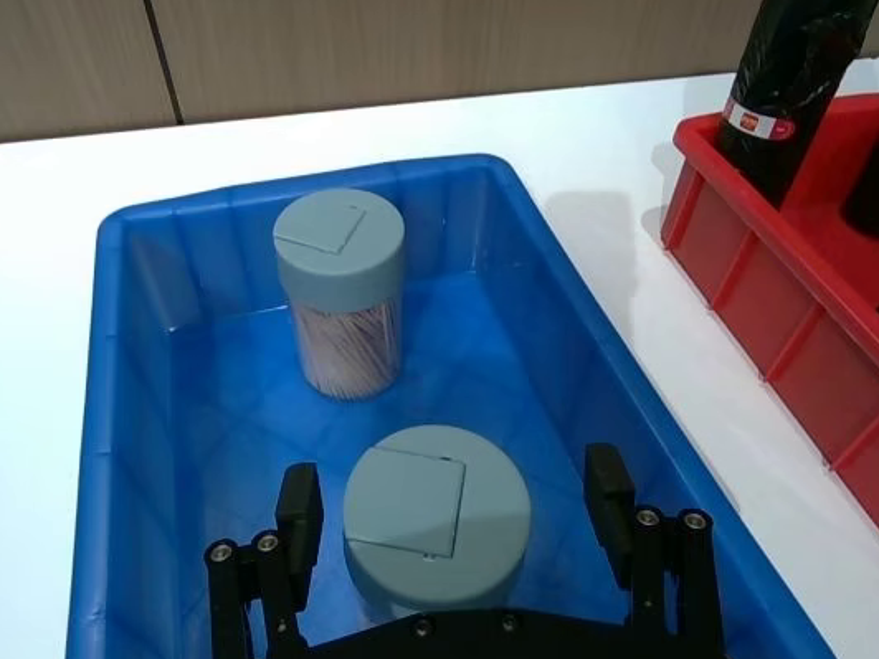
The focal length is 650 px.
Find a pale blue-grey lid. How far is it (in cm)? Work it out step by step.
Location: (336, 237)
Edge pixels: (276, 250), (402, 250)
Size in the image = 402 - 276 = 126 px
Actual size ≈ 4.4 cm
Depth = focal length · actual size / size in the image = 650 · 4.4 / 126 = 22.7 cm
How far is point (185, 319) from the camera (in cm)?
30.2
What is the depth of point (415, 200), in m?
0.299
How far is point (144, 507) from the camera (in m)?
0.204
